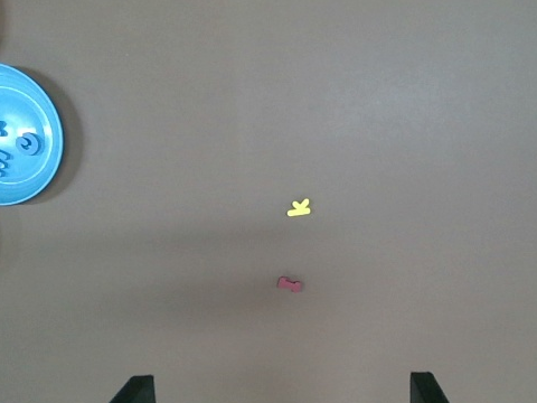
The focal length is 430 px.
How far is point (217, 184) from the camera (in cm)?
63.1
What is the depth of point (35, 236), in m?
0.652
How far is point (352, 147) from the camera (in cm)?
61.8
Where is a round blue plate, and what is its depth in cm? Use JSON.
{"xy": [7, 131], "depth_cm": 62.3}
